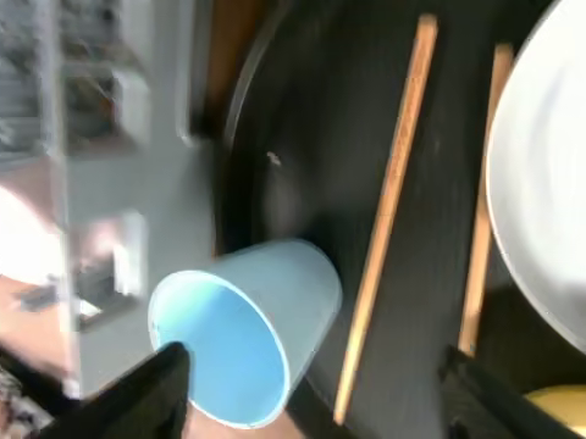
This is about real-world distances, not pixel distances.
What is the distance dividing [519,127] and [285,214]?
0.437 feet

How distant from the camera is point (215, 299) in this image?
210 millimetres

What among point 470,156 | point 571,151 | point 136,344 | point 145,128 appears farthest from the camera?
point 136,344

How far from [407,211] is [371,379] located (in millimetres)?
111

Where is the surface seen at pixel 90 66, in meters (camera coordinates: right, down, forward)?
(-0.087, -0.066, 0.174)

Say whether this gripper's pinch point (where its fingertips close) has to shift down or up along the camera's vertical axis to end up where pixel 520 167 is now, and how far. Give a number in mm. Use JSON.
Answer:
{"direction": "up", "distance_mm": 57}

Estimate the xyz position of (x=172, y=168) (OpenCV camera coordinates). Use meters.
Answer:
(-0.067, -0.028, 0.225)

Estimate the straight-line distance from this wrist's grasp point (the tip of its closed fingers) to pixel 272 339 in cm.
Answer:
12.8

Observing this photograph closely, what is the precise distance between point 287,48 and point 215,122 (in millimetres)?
65

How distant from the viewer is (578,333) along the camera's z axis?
16.1 cm

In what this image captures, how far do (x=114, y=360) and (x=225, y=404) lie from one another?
82mm

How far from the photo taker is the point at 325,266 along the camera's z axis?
8.84 inches

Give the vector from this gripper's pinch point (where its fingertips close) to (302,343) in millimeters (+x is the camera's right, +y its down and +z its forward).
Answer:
(0, 20, 79)

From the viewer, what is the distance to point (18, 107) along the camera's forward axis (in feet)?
1.072

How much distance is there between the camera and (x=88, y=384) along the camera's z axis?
0.733ft

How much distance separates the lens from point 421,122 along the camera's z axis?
189mm

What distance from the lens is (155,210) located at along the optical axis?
225 mm

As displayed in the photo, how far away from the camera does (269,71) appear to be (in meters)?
0.216

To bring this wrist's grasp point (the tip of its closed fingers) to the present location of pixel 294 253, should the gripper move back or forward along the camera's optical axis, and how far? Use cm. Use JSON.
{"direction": "forward", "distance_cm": 11.7}

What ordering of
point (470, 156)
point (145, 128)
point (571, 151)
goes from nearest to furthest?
point (571, 151), point (470, 156), point (145, 128)

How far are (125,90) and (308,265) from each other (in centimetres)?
12.5

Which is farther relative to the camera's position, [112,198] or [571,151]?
[112,198]

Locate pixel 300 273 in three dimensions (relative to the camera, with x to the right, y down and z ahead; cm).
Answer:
(0.4, 2.7, 19.8)

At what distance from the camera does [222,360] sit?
203 millimetres

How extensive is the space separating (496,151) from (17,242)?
9.14 inches

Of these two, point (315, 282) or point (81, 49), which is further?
point (315, 282)
